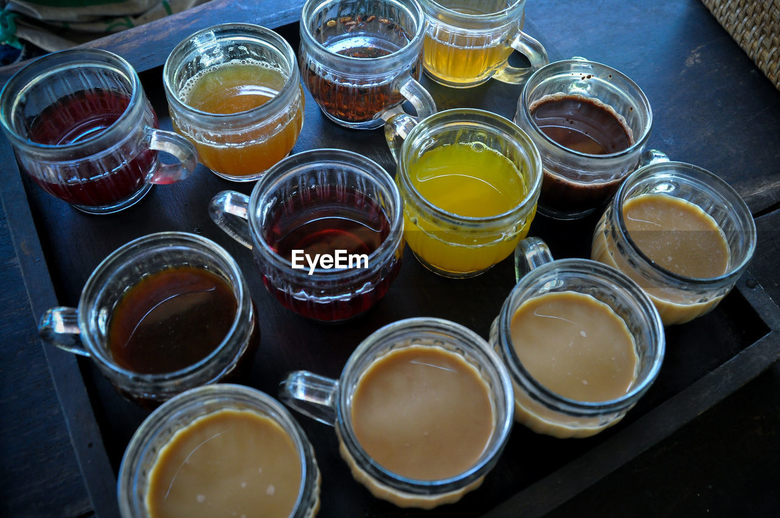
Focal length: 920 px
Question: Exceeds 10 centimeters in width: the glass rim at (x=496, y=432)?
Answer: no

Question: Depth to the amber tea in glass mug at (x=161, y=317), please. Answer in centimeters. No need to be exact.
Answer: ~39 centimeters

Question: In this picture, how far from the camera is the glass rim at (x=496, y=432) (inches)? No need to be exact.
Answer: ~14 inches

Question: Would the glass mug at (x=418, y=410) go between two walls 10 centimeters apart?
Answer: yes

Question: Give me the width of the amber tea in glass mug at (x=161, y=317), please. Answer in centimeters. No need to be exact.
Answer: ~7 centimeters

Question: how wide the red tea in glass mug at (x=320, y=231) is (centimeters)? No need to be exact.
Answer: ~7 centimeters

